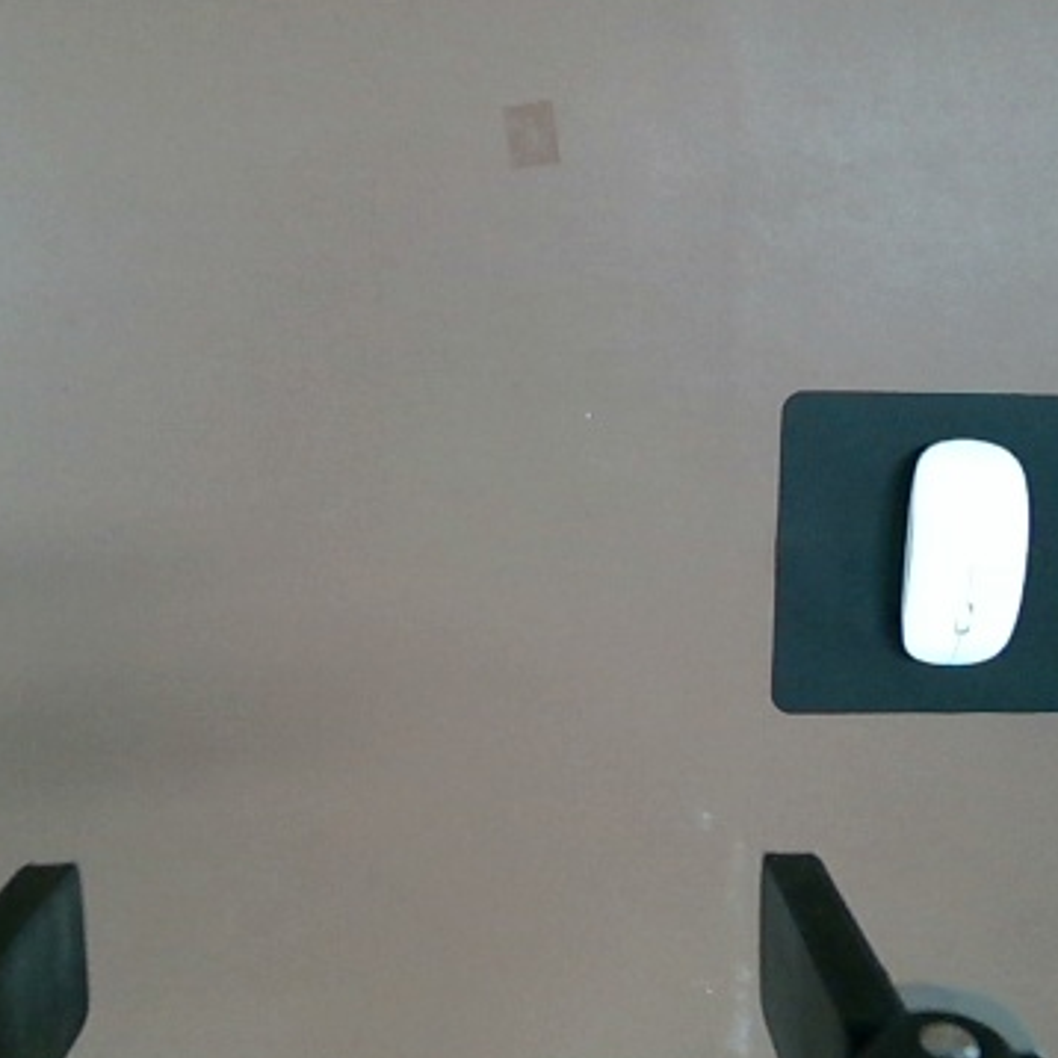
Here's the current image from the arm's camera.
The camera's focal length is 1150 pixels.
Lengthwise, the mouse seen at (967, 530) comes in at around 11 centimeters.
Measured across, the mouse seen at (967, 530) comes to 6 centimeters.
